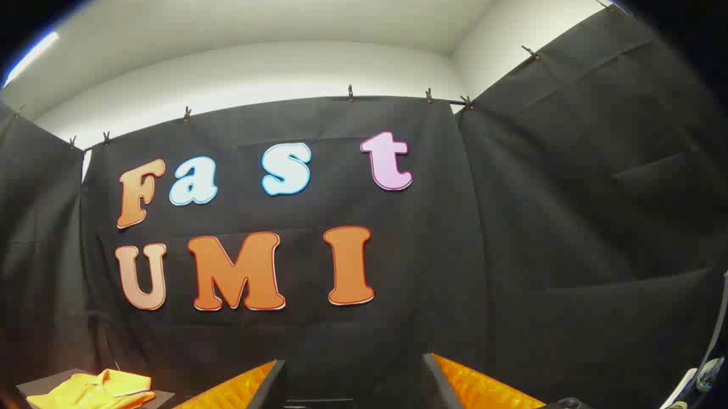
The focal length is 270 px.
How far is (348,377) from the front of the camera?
0.821 metres

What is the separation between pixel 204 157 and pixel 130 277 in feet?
2.270

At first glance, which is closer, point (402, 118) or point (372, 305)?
point (372, 305)

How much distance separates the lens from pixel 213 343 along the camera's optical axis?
0.796m

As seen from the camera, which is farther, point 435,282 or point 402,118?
point 402,118

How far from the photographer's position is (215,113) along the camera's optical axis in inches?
43.57

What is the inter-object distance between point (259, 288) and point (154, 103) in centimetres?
144.1

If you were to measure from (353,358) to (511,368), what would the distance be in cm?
64.5

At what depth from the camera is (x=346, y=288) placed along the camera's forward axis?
3.050 ft

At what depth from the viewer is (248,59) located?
4.595 ft

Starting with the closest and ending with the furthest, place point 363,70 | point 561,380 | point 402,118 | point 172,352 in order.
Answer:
point 561,380, point 172,352, point 402,118, point 363,70

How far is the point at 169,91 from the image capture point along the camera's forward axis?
1218mm

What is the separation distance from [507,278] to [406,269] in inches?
16.27

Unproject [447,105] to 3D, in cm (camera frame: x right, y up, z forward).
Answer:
(42.2, 59.3, 126.9)

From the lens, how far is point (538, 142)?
0.868 metres

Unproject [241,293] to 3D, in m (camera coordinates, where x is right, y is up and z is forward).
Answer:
(-0.448, -0.357, 0.874)

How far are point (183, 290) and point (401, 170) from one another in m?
1.037

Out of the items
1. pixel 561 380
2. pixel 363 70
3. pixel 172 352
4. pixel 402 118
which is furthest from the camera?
pixel 363 70

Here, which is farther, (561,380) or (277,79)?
(277,79)

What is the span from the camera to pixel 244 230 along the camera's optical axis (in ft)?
3.113

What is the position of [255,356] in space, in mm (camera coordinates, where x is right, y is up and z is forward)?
(-405, -634, 805)

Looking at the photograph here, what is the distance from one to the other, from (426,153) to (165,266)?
1.223 metres

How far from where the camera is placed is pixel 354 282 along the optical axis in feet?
3.084
